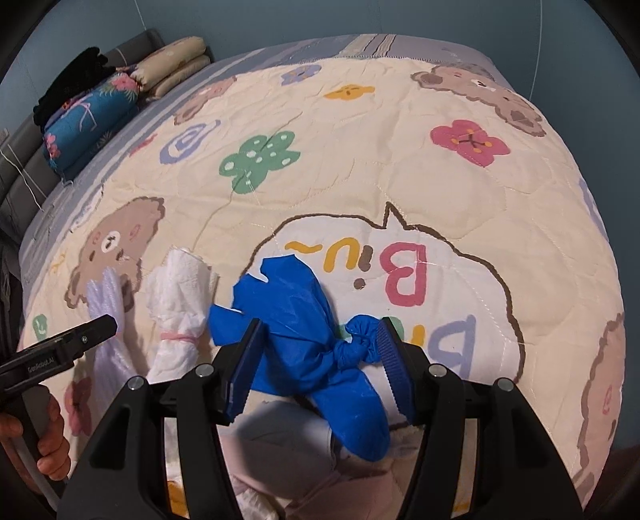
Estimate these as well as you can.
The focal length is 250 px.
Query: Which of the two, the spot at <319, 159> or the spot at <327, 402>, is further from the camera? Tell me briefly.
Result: The spot at <319, 159>, I'd say.
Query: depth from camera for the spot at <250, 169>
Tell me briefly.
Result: It's 0.24 m away.
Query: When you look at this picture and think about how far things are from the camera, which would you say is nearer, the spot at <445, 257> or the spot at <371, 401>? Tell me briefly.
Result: The spot at <371, 401> is closer.
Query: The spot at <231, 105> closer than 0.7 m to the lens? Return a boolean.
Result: true
